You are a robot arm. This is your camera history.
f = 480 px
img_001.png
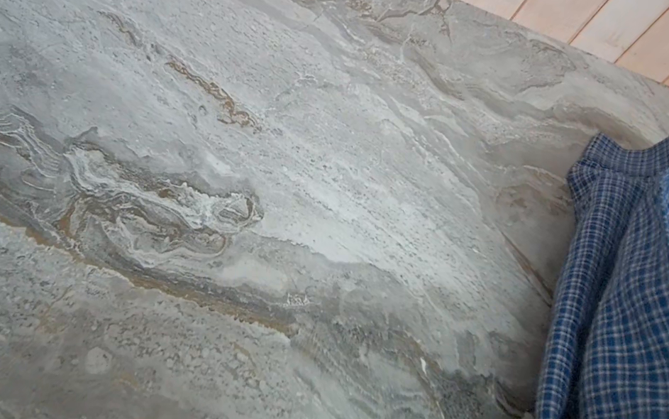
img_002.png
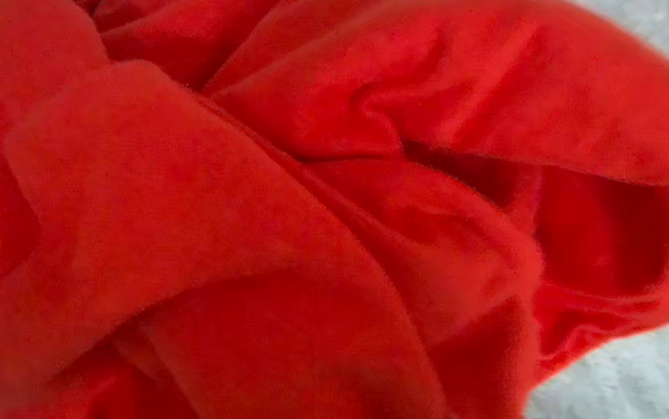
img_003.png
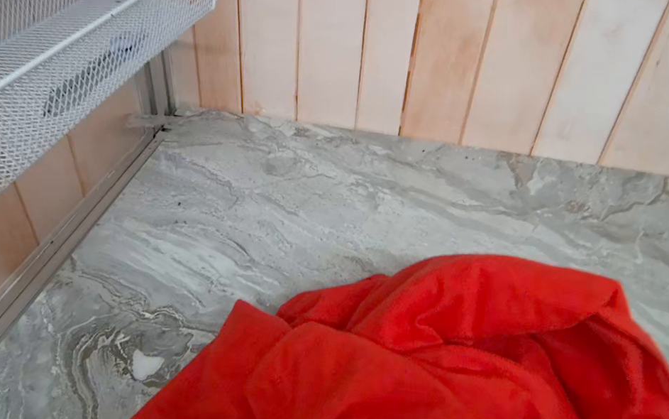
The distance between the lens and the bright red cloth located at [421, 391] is 8 inches.
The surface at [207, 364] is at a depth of 10 inches.
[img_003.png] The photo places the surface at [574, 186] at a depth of 18 inches.
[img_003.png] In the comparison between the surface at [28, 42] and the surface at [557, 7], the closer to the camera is the surface at [28, 42].
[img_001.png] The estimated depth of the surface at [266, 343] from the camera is 9 inches.
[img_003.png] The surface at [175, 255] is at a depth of 14 inches.
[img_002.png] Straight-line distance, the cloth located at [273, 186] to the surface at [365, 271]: 1 inch.
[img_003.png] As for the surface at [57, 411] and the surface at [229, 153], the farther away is the surface at [229, 153].
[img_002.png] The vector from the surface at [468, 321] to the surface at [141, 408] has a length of 3 inches.
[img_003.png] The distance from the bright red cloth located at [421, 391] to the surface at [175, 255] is 9 inches.
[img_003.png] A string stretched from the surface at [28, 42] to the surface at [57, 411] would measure 9 inches.
